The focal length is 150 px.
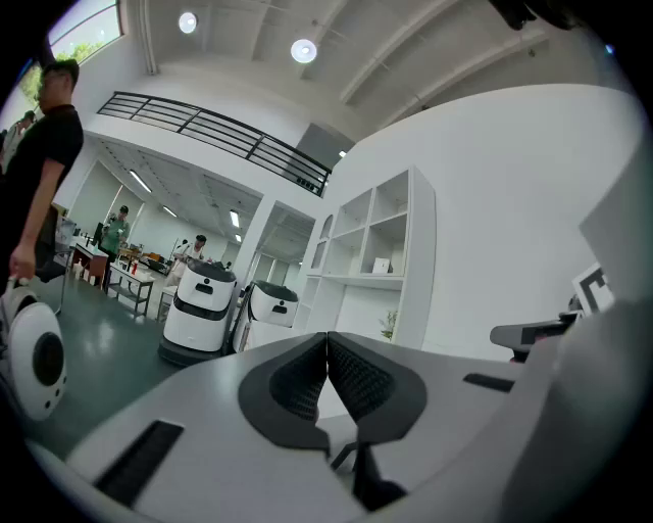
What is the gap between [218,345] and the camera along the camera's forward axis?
1.32 metres

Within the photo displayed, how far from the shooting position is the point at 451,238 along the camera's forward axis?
2.124 feet

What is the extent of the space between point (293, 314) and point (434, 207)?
5.368ft

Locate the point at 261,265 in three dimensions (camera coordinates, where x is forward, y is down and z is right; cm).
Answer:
(648.2, 25.5, -276.5)

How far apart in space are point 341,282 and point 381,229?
511 millimetres

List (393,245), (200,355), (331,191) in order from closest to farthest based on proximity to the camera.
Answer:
(393,245), (200,355), (331,191)

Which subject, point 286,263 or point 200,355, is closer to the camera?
point 200,355

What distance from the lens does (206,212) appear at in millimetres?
3949

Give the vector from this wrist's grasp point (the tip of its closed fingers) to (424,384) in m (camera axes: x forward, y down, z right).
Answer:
(-0.066, -0.004, 0.032)

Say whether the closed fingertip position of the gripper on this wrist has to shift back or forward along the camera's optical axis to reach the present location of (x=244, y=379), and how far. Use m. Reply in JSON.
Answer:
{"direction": "back", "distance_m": 0.060}

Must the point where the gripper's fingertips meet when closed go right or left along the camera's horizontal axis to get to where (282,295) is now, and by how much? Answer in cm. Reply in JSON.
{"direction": "left", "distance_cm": 47.1}

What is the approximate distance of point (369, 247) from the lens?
0.85 m

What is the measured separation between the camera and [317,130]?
3.21 m

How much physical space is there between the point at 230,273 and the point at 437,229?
178.8 centimetres

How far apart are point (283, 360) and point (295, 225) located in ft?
11.87

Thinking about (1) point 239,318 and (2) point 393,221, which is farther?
(1) point 239,318

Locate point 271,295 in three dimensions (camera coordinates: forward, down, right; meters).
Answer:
(1.552, 0.385, -0.555)

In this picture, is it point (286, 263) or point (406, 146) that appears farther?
point (286, 263)

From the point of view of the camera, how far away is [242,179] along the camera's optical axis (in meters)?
2.12

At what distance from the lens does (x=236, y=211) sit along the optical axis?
3.19 meters

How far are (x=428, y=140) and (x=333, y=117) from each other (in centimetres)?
306.2

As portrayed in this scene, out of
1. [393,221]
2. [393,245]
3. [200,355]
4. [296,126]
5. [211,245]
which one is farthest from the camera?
[211,245]

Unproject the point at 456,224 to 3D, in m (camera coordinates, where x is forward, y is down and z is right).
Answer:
(0.637, -0.180, 0.675)

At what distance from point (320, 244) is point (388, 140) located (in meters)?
1.51

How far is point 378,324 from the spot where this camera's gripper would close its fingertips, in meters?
0.89

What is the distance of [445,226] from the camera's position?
0.69 meters

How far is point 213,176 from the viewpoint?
2.00m
